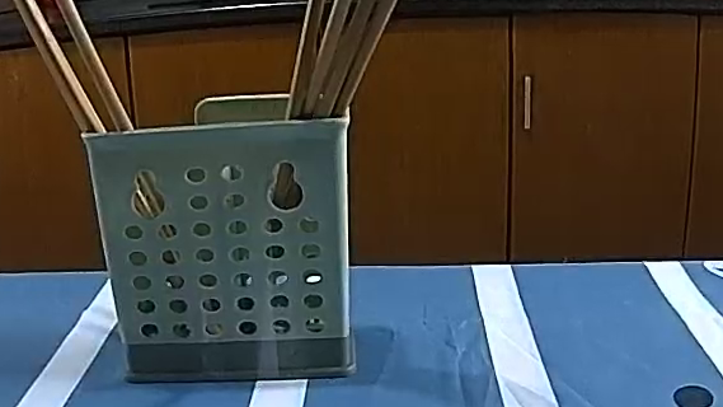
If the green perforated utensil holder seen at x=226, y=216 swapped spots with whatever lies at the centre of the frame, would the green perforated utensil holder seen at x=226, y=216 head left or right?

Right

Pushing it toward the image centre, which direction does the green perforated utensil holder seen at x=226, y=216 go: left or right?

Right

